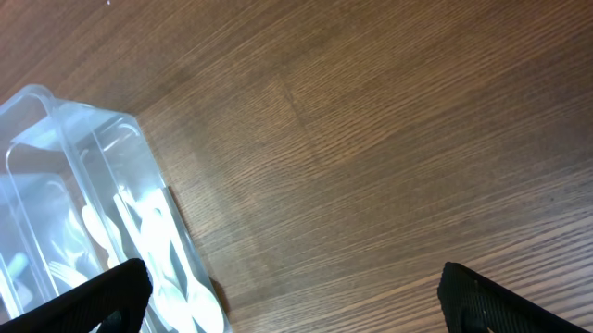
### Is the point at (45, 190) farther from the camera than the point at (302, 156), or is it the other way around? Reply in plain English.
the point at (45, 190)

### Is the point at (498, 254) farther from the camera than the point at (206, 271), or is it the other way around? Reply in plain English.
the point at (206, 271)

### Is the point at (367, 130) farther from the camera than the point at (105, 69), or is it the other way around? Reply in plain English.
the point at (105, 69)

